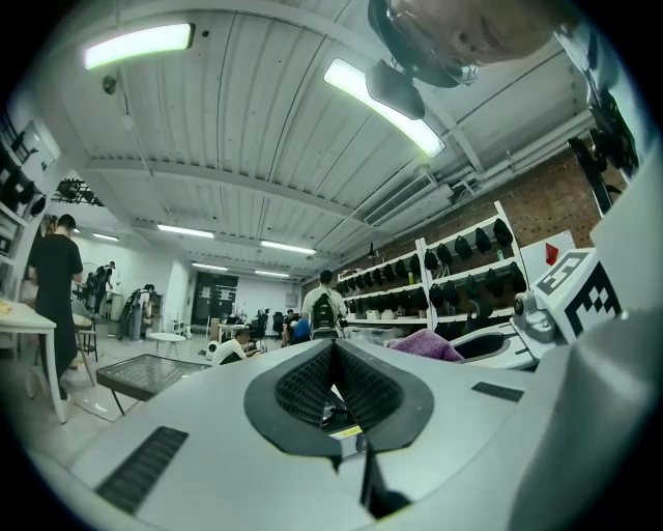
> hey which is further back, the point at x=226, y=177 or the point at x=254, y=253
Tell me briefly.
The point at x=254, y=253, I'd say.
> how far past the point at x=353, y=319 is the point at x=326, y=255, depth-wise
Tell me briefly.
About 1.84 m.
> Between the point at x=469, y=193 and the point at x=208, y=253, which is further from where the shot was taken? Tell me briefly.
The more distant is the point at x=208, y=253.
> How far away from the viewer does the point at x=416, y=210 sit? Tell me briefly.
That's 2.21 m.
